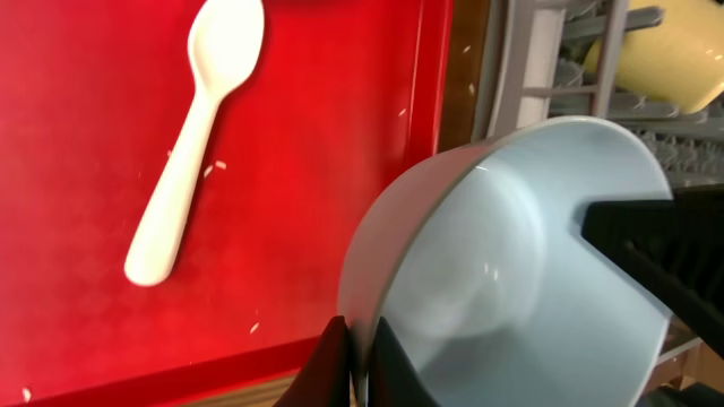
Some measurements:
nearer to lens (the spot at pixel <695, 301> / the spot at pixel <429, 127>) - the spot at pixel <695, 301>
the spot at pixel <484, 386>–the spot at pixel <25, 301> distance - 0.210 m
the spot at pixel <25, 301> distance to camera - 0.171 m
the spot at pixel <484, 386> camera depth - 0.143 m
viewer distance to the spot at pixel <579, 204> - 0.135 m
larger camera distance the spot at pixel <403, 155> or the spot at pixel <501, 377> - the spot at pixel <403, 155>
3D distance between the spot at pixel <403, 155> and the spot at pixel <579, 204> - 0.141 m
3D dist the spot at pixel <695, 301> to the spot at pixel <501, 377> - 0.070 m
